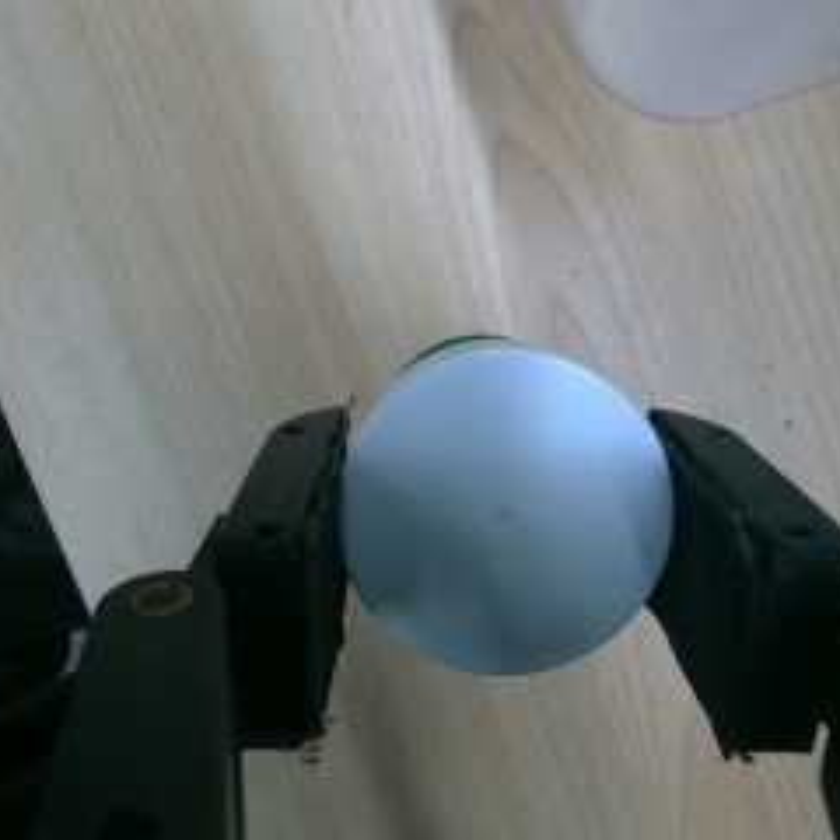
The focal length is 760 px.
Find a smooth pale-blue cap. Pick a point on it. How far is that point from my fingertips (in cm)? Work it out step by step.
Where the fingertips would meet: at (489, 463), depth ~ 11.2 cm
Smooth pale-blue cap: at (505, 530), depth ~ 8.8 cm
Forward = object depth - fingertip depth = 8.8 - 11.2 = -2.4 cm
Right of the fingertips ~ 0.0 cm
Down from the fingertips ~ 0.6 cm
Straight-line distance = sqrt(forward**2 + right**2 + down**2) = sqrt((-2.4)**2 + 0.0**2 + 0.6**2) = 2.5 cm
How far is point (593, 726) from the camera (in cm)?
18.8
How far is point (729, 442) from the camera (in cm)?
9.2
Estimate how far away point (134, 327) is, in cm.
17.9
